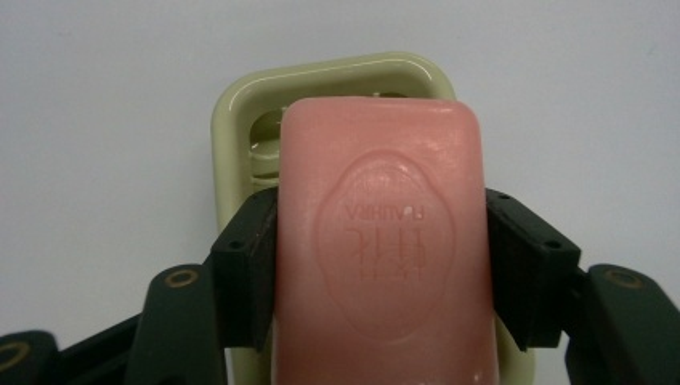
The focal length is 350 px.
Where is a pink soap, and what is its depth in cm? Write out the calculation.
Location: (384, 308)
Edges: (278, 241), (486, 241)
Size in the image = 486 - 278 = 208 px
Actual size ≈ 4.9 cm
Depth = focal length * actual size / size in the image = 350 * 4.9 / 208 = 8.2 cm
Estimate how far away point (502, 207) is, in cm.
8.4
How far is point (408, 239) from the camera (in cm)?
7.8
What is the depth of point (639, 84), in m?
0.16
